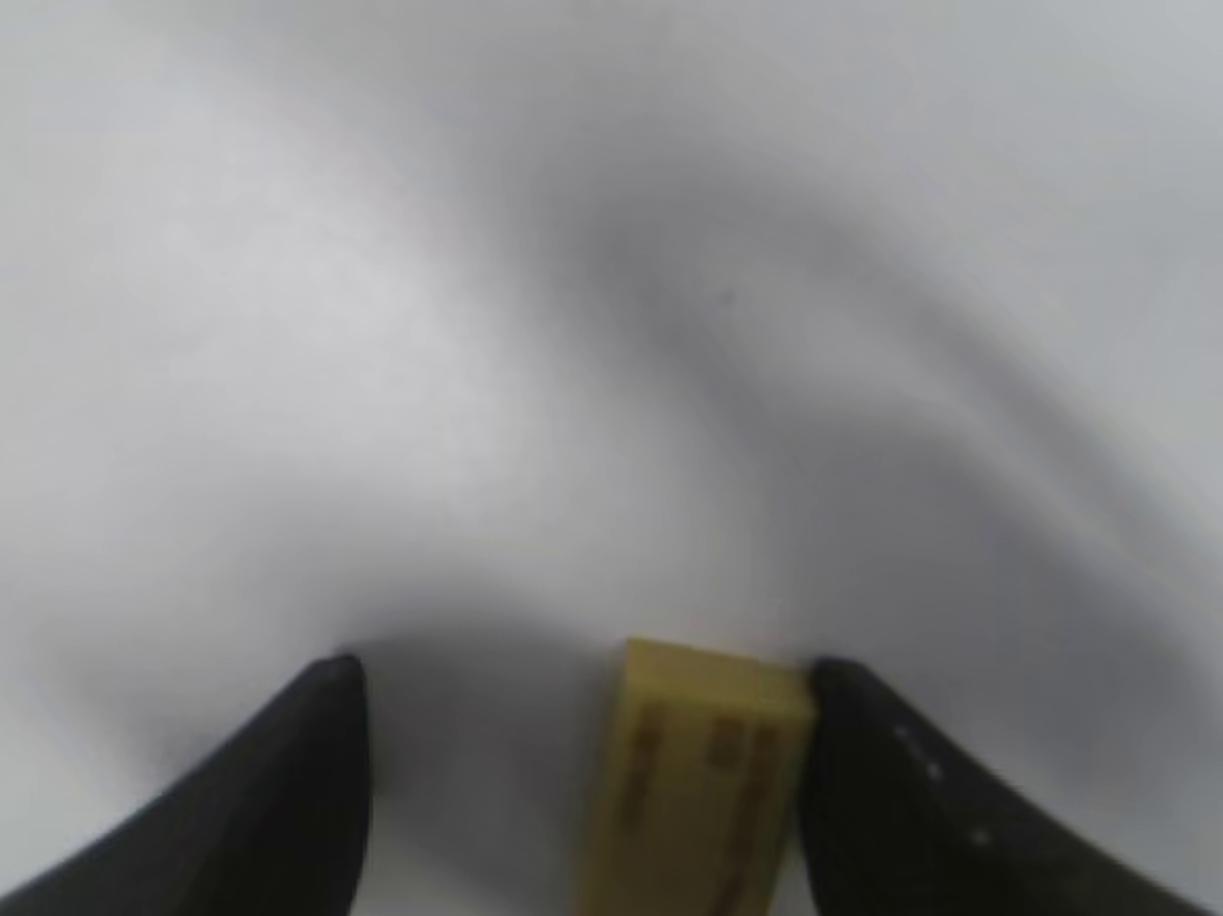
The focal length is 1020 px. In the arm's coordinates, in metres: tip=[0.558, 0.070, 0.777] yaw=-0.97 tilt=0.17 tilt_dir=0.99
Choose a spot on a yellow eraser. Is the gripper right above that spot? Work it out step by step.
Yellow eraser: at (699, 827)
Spot straight below the gripper: (583, 749)
Error right in the picture ≈ 0.014 m
Error up in the picture ≈ -0.005 m
Picture right, in the arm's axes = (cos(yaw), sin(yaw)) = (cos(-0.97), sin(-0.97)) = (0.565, -0.825)
Picture up, in the arm's axes = (-sin(yaw), cos(yaw)) = (0.825, 0.565)
Move = error right · picture right + error up · picture up = 0.014 · (0.565, -0.825) + (-0.005) · (0.825, 0.565) = (0.004, -0.014) m
Target = tip + move = (0.558, 0.070) + (0.004, -0.014) = (0.562, 0.056) m
Distance to move = √(0.004² + (-0.014)²) = 0.015 m
Lined up (within 0.02 m)? 0.015 < 0.02, so yes
